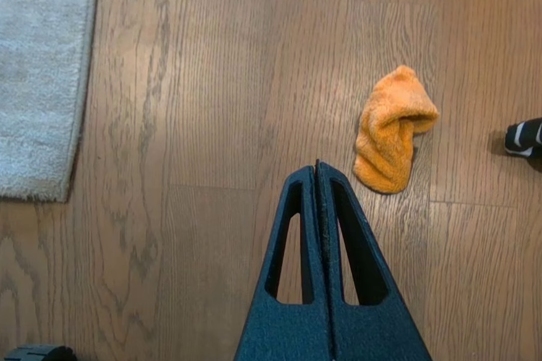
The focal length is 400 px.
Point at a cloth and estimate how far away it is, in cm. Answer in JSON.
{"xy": [401, 114], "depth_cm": 51.0}
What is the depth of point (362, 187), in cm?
56.7
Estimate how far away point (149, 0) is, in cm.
60.2
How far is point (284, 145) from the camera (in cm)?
57.9
